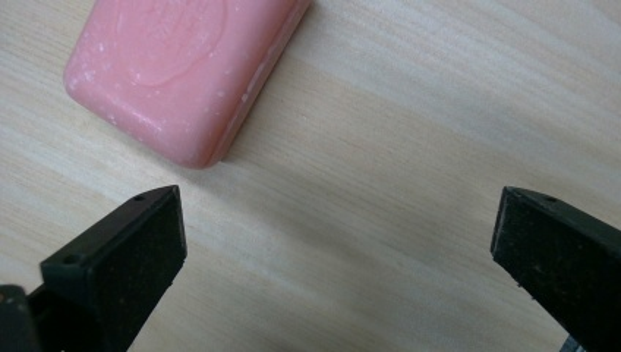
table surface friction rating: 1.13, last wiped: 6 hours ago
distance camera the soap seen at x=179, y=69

9.5 cm

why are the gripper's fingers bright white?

they're not, they're black

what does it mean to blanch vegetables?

boil them briefly, then chill in ice water

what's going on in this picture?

a gripper with two dark fingers is open over a light wood-look surface, with a pink bar of soap near the top left.

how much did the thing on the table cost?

i can't tell its price from a photo.

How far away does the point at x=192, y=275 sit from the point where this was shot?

13.0 cm

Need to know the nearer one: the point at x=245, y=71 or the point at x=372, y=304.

the point at x=245, y=71

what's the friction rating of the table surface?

1.13

